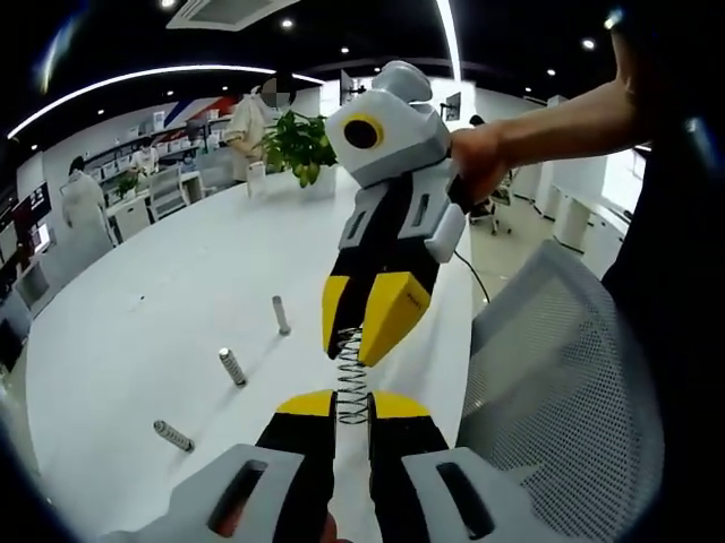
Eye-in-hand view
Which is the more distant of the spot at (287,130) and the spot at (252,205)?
That would be the spot at (252,205).
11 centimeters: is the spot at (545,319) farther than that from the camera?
yes
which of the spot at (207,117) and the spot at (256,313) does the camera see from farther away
The spot at (207,117) is the farther one.
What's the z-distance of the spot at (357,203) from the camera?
Its depth is about 17.9 centimeters.
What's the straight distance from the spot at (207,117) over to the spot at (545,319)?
Roughly 636.4 centimeters.
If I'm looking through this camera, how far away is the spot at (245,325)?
31.6 centimeters from the camera.
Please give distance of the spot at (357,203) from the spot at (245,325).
The distance is about 24.4 centimeters.
